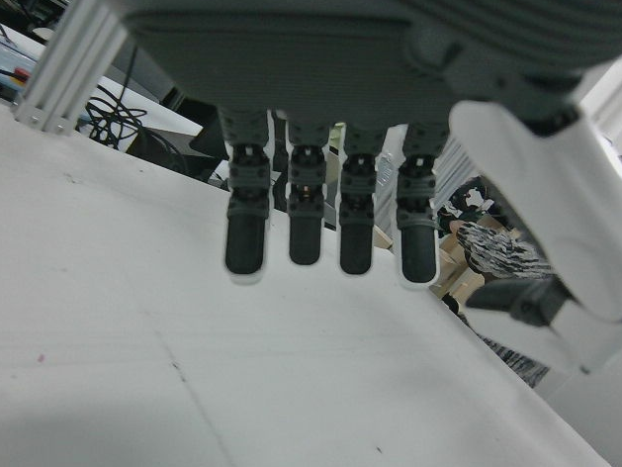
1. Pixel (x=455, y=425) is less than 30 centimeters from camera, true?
no
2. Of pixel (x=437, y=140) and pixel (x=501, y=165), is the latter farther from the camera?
no
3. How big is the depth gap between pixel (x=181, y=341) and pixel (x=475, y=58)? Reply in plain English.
The extra depth of pixel (x=181, y=341) over pixel (x=475, y=58) is 34.9 centimeters.
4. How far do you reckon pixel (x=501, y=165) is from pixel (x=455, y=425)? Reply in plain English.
As the crow flies, pixel (x=501, y=165) to pixel (x=455, y=425) is 71.3 centimeters.
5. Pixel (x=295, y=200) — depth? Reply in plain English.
Relative to the camera, pixel (x=295, y=200) sits at a depth of 22.0 centimeters.
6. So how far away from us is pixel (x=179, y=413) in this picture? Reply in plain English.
The camera sees pixel (x=179, y=413) at a depth of 34.9 centimeters.
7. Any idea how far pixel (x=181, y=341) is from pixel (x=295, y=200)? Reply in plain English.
Straight-line distance, pixel (x=181, y=341) to pixel (x=295, y=200): 25.7 centimeters.
